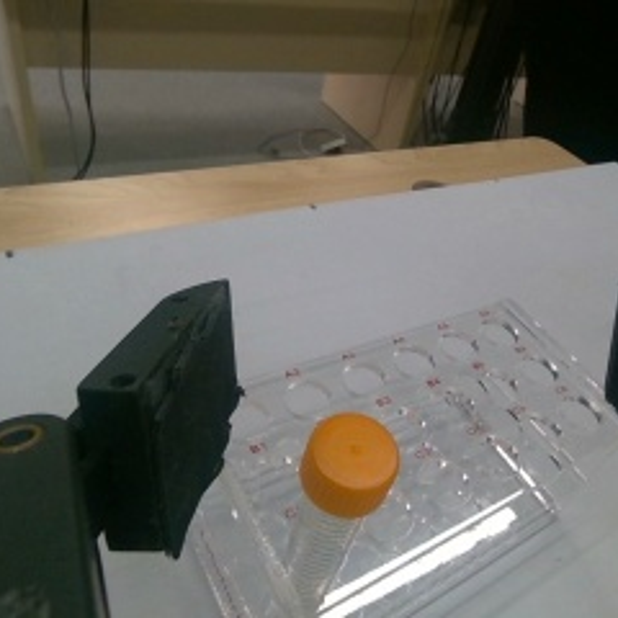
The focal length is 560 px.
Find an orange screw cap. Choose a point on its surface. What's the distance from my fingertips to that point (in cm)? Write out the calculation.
Where the fingertips would meet: pixel (415, 319), depth ≈ 11.2 cm
Orange screw cap: pixel (348, 467), depth ≈ 11.8 cm
Forward = object depth − fingertip depth = 11.8 − 11.2 = 0.6 cm
Right of the fingertips ≈ -1.3 cm
Down from the fingertips ≈ 3.2 cm
Straight-line distance = √(forward² + right² + down²) = √(0.6² + (-1.3)² + 3.2²) = 3.5 cm
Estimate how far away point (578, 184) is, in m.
0.564
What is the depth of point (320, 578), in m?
0.147
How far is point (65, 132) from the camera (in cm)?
162.4
